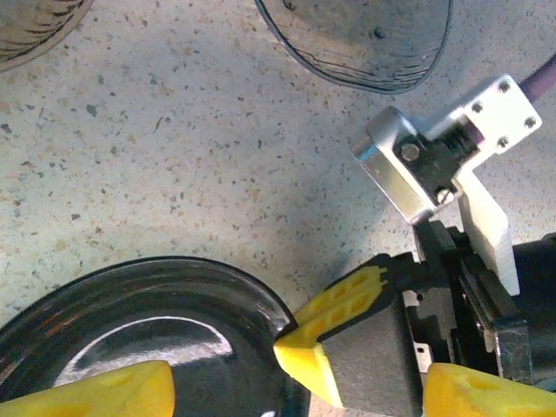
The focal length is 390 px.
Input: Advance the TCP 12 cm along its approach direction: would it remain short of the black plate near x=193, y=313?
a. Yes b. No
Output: b
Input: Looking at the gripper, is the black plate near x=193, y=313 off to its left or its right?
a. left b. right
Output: a
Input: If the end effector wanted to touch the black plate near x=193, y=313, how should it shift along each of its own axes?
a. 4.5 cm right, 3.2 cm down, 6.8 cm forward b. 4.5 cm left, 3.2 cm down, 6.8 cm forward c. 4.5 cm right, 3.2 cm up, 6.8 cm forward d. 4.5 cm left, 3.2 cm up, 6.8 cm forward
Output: b
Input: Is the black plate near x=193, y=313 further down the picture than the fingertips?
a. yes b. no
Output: b
